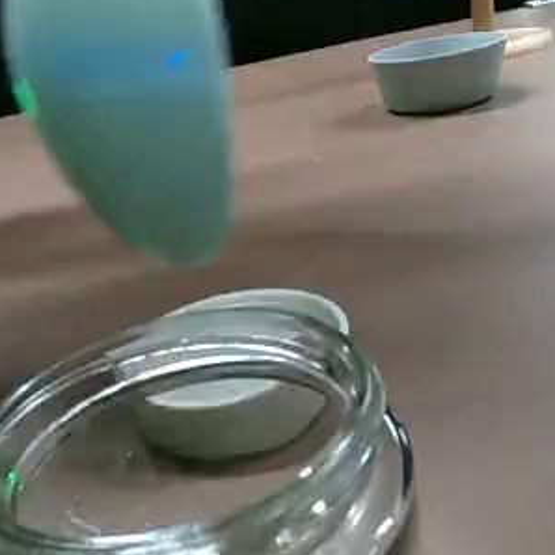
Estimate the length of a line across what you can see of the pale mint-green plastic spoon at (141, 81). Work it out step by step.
True size ≈ 5.9 cm
Edge pixels: (13, 81), (230, 81)
Size in pixels = 230 - 13 = 217 px
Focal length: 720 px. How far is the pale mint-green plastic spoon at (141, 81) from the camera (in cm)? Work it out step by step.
Depth = focal length · true size / size in pixels = 720 · 5.9 / 217 = 19.6 cm
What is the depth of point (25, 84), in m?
0.195
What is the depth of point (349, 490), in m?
0.151
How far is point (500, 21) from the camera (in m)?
1.032
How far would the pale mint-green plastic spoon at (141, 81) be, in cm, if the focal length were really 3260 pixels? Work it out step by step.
Depth = focal length · true size / size in pixels = 3260 · 5.9 / 217 = 88.6 cm
